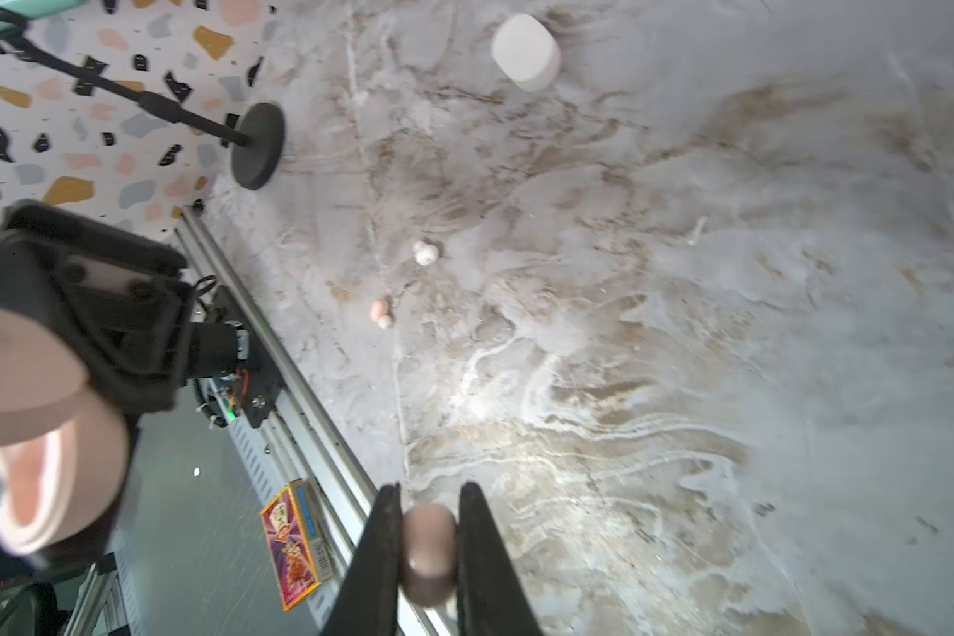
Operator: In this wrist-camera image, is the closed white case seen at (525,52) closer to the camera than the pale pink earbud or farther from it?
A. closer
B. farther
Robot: B
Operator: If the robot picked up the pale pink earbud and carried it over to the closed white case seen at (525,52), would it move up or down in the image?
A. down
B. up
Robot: B
